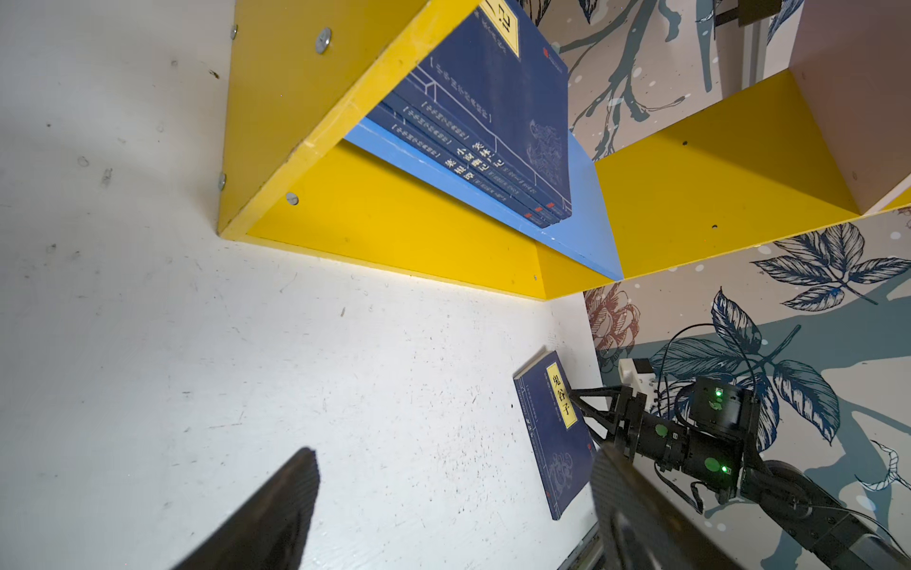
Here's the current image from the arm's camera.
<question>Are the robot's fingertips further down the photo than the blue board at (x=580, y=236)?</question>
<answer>Yes.</answer>
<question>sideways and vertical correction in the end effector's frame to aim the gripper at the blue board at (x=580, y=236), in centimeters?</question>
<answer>The alignment correction needed for the blue board at (x=580, y=236) in the gripper's frame is 15.1 cm to the right and 3.8 cm down.</answer>
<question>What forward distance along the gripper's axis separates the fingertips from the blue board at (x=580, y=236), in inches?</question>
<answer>Approximately 11.4 in.</answer>
